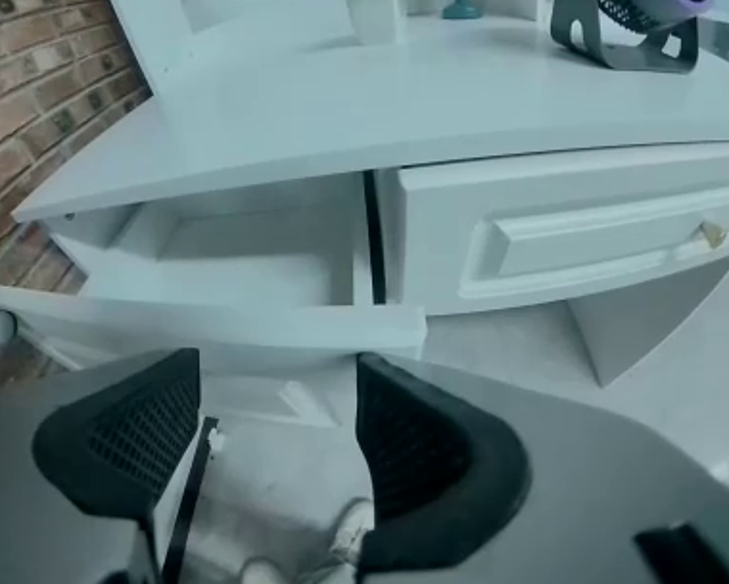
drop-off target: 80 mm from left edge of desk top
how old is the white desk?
Can't tell the desk's age from a photo.

How far into the scene is the white desk drawer located at column 215, row 317, counting from the camera?
10.7 centimeters.

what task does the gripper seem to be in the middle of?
opening or closing a desk drawer

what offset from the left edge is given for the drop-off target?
The drop-off target is set at 80 mm from the left edge.

Which has the larger depth value, the spot at column 261, row 16 or the spot at column 271, row 87?
The spot at column 261, row 16.

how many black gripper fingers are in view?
two

